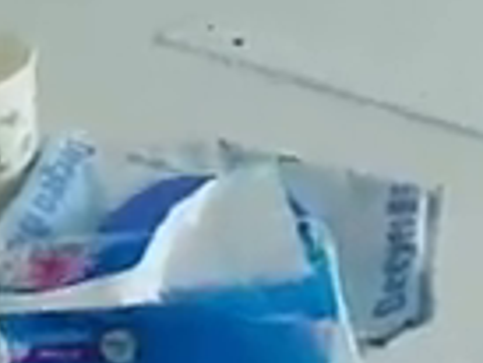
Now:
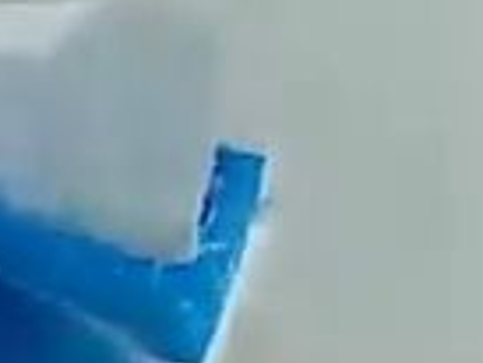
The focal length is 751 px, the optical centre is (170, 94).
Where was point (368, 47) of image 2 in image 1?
out of view
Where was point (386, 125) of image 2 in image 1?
out of view
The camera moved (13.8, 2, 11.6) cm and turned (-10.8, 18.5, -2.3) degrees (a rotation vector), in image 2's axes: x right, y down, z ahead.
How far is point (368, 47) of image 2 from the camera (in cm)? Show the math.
In image 1: out of view, so can't triangulate
Estimated depth ≈ 35.2 cm
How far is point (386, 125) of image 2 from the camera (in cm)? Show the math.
In image 1: out of view, so can't triangulate
Estimated depth ≈ 31.0 cm
